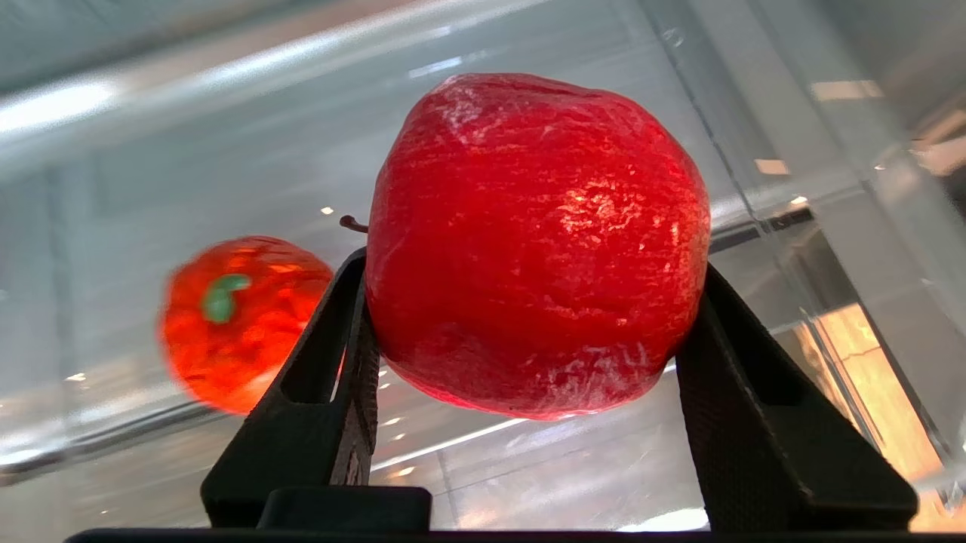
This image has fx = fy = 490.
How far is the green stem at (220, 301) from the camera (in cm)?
18.7
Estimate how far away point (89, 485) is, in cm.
29.2
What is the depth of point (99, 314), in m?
0.254
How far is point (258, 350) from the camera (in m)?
0.191
